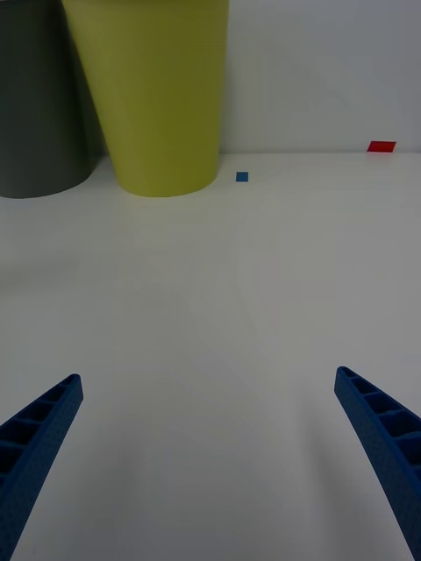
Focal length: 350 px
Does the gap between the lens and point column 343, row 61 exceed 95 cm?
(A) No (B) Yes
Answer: A
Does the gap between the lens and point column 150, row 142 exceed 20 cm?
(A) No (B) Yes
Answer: B
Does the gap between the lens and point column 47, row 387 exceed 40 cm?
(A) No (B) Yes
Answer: A
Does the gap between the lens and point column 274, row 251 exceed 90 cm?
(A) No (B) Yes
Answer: A
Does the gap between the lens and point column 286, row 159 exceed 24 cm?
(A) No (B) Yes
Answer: B
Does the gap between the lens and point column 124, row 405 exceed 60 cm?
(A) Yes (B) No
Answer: B
